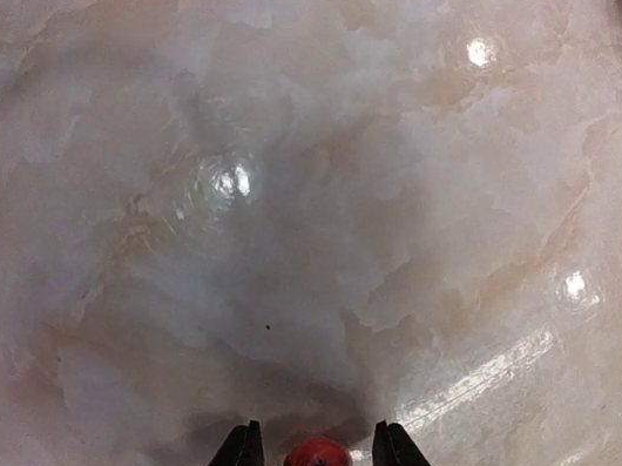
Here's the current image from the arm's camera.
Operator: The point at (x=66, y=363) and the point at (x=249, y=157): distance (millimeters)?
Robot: ~74 mm
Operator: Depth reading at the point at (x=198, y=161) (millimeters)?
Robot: ~92 mm
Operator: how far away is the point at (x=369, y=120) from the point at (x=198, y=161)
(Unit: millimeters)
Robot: ~40 mm
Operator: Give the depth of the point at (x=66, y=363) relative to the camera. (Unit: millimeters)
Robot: ~95 mm
